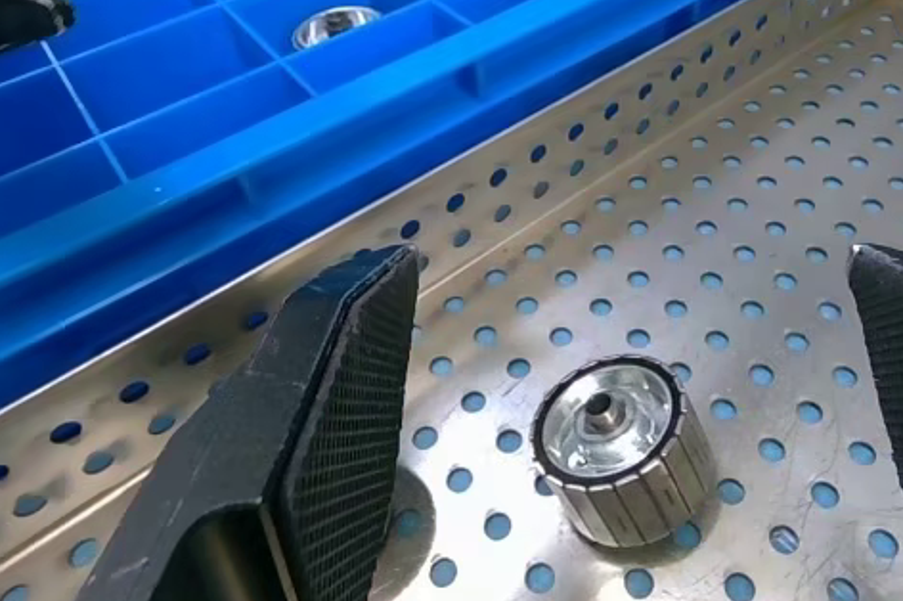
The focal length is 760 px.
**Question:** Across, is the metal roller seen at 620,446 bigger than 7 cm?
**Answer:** No

